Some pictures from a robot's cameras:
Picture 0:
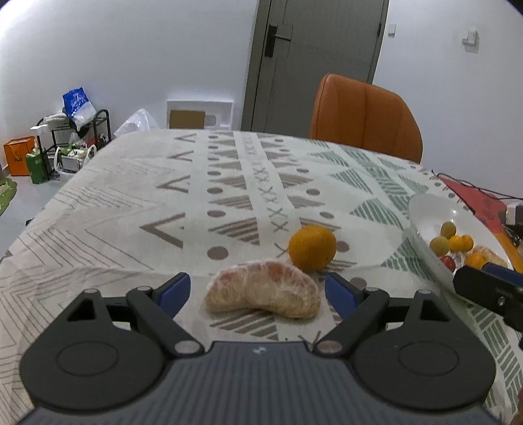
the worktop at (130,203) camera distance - 251 mm
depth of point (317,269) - 208 mm
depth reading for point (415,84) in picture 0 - 1042 mm
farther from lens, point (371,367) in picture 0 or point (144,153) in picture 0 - point (144,153) in picture 0
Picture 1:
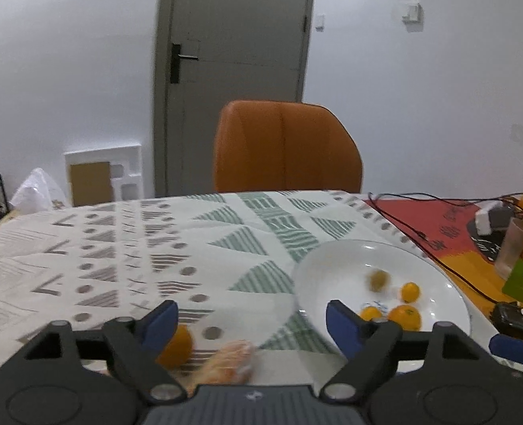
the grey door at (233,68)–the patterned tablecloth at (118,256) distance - 1522 mm
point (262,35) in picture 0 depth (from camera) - 1259 mm
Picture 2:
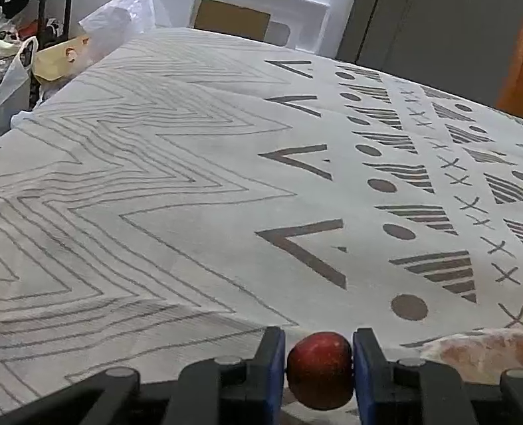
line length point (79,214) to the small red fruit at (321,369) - 146 mm
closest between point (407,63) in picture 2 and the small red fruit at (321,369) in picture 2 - the small red fruit at (321,369) in picture 2
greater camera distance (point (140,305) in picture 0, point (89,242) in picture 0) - point (89,242) in picture 0
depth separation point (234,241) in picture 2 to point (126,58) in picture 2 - 157 mm
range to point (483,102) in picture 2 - 1689 mm
